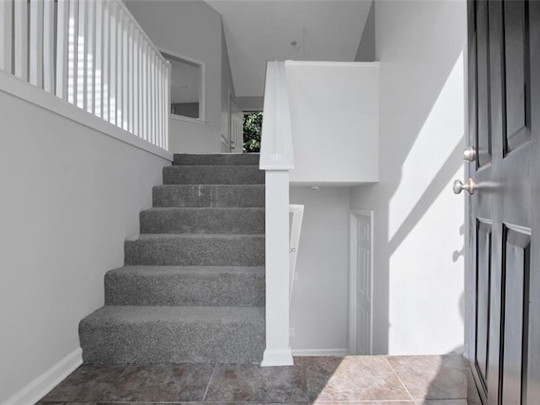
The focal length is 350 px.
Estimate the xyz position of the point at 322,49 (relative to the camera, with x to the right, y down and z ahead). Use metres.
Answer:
(0.91, -2.61, 5.90)

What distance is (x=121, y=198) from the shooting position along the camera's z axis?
2.32m

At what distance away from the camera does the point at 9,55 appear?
1.42m

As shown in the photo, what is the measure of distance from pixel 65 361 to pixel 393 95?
289cm

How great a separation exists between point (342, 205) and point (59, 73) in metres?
3.72

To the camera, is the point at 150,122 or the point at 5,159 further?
the point at 150,122

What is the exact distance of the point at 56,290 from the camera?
161 cm

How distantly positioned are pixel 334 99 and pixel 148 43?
1.77 meters

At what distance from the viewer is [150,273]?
209 centimetres

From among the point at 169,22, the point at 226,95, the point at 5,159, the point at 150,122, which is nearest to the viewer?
the point at 5,159

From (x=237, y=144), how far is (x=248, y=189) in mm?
5286

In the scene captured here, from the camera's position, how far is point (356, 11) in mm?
4738

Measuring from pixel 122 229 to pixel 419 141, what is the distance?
2.07 metres

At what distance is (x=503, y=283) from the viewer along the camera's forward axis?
0.77m

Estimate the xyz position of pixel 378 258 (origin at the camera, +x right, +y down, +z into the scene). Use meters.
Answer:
(1.06, 0.54, 3.32)

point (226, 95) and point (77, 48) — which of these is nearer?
point (77, 48)

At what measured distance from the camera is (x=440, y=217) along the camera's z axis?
79.0 inches

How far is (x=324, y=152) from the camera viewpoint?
3.50 metres

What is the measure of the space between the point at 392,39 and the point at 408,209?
1.56m

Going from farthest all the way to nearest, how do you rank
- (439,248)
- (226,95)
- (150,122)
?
(226,95) → (150,122) → (439,248)

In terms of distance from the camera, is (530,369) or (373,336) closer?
(530,369)

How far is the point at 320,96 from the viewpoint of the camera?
11.3 ft

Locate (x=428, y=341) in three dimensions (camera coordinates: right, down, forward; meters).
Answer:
(0.98, 0.86, 2.12)
